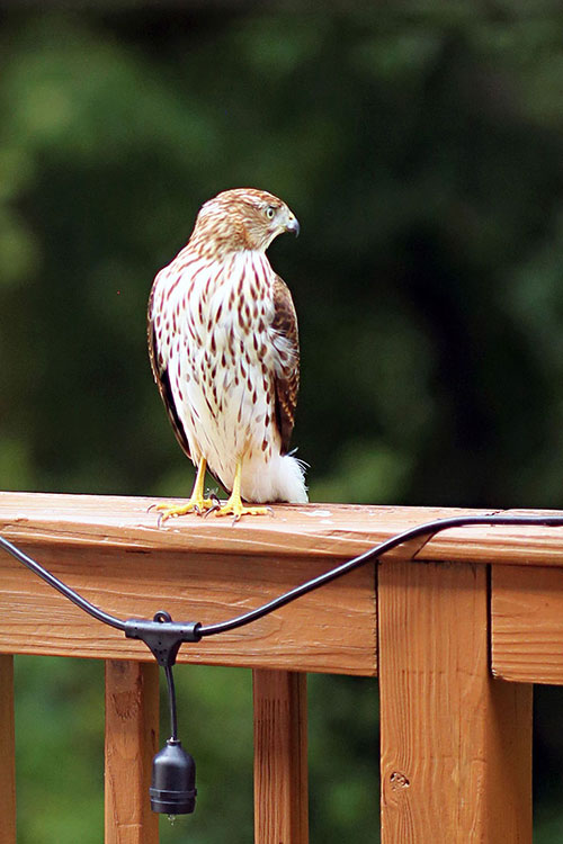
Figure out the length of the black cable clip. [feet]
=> 0.2
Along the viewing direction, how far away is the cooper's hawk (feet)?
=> 5.6
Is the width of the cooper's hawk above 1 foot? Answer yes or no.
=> no
